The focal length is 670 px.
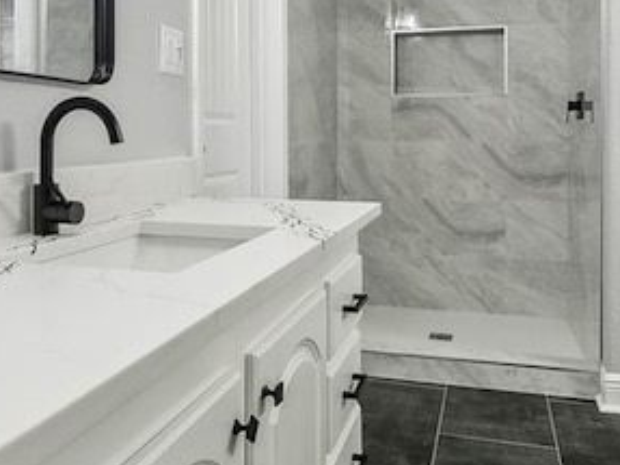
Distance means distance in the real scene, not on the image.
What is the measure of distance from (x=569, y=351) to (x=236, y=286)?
238 cm

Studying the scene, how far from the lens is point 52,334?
617mm

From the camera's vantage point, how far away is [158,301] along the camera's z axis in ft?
2.40

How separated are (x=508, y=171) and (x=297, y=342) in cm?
254

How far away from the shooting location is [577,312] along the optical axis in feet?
10.4

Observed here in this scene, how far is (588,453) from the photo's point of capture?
2.15 m

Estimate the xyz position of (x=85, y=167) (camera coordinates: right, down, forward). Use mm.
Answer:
(-457, -136, 1358)

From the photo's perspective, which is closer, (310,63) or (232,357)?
(232,357)

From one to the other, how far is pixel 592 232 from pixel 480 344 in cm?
67

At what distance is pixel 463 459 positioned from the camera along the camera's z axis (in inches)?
82.7

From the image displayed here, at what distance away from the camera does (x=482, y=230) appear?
3485 millimetres

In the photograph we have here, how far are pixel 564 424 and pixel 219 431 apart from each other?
1846mm

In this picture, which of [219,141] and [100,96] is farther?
[219,141]

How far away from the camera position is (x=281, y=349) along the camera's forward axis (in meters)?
1.05

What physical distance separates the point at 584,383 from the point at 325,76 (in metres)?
1.80

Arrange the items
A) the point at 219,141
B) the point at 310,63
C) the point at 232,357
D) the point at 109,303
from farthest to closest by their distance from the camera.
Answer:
the point at 310,63, the point at 219,141, the point at 232,357, the point at 109,303

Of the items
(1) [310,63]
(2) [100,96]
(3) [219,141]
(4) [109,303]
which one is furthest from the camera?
(1) [310,63]

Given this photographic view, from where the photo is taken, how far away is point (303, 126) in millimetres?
2939

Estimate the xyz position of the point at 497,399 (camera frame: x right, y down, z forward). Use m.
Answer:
(0.70, 0.60, 2.58)

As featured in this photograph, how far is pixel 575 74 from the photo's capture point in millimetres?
3043

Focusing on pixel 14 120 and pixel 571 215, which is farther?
pixel 571 215

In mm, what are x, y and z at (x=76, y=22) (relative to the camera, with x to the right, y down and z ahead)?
(-480, -433, 1334)

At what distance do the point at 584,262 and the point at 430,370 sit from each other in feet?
2.79
